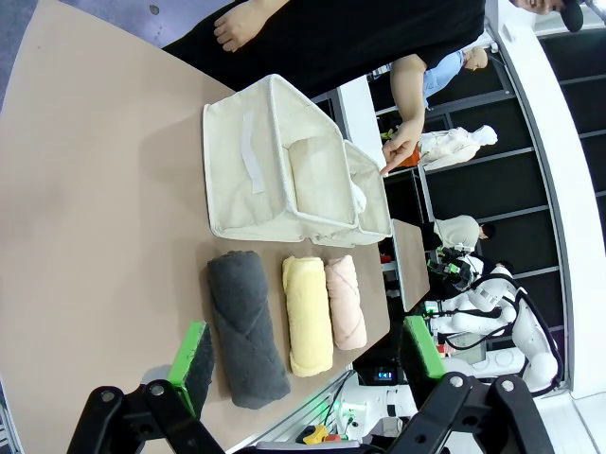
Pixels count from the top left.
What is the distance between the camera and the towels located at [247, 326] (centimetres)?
about 42.0 cm
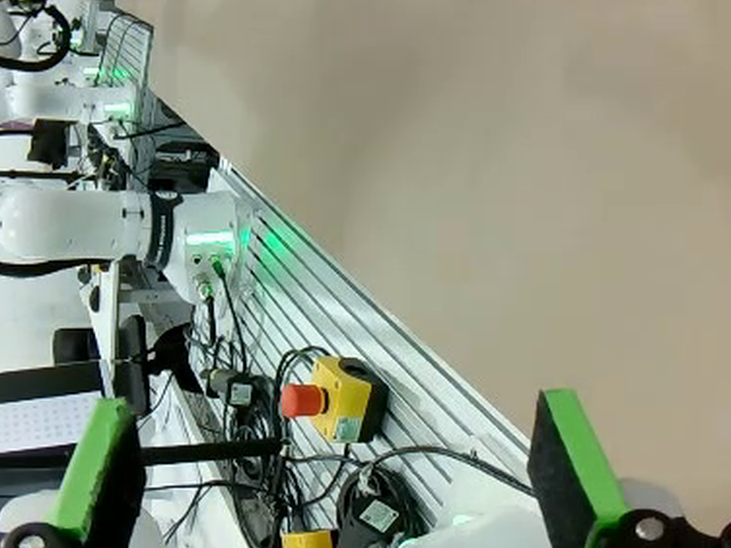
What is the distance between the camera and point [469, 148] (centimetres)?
about 41.3 cm
